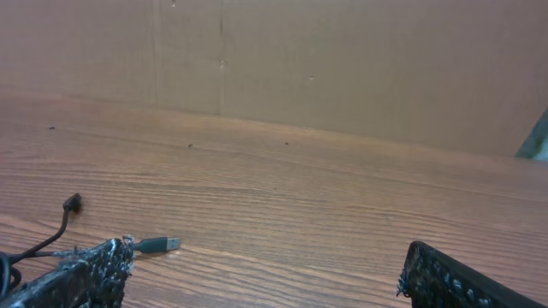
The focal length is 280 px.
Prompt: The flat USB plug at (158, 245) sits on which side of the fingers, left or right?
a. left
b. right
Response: a. left

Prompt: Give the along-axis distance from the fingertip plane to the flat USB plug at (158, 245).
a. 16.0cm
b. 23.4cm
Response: a. 16.0cm

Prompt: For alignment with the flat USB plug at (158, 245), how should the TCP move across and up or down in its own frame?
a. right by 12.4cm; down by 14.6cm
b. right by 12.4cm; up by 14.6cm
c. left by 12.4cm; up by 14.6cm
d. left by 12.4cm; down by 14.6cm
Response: d. left by 12.4cm; down by 14.6cm

